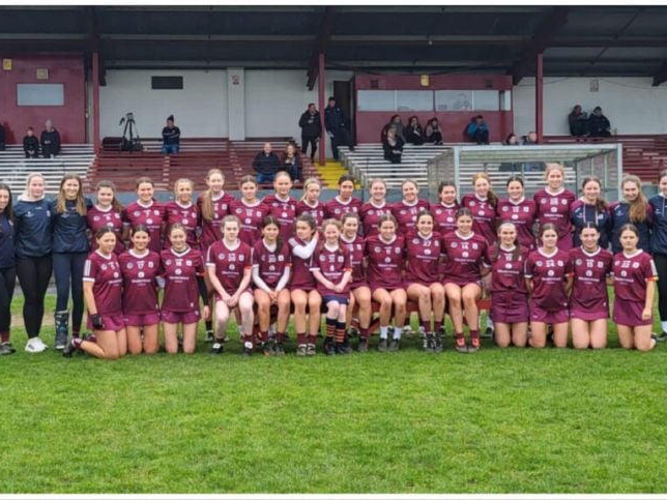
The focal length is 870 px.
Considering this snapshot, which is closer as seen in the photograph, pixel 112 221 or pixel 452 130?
pixel 112 221

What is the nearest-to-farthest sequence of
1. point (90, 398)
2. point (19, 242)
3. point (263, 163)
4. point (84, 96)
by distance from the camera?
point (90, 398)
point (19, 242)
point (263, 163)
point (84, 96)

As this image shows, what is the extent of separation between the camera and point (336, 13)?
21.9m

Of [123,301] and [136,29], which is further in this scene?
[136,29]

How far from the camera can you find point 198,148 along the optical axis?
83.2ft

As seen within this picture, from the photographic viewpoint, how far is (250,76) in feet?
85.5

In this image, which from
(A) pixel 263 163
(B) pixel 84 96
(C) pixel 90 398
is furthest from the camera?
(B) pixel 84 96

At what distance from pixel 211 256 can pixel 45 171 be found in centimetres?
1605

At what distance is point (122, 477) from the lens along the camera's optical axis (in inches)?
171

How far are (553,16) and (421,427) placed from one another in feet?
63.4

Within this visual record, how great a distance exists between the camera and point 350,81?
2637 centimetres

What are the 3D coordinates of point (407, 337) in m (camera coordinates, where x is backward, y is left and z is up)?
(-8.81, -0.75, -0.89)

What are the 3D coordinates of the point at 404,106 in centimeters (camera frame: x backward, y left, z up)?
(-2638, -214, 435)

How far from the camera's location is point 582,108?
27.8 meters

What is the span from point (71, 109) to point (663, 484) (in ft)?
77.1

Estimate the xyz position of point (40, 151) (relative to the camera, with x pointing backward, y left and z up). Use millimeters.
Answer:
(-23493, 7997, 2690)

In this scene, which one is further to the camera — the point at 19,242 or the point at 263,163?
the point at 263,163

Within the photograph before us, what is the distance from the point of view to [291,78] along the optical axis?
86.3 feet

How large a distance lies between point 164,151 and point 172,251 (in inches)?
660

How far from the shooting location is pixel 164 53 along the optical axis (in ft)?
81.1

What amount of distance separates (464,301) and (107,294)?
325 centimetres

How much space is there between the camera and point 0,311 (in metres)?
7.88

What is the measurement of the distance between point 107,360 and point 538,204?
444 centimetres
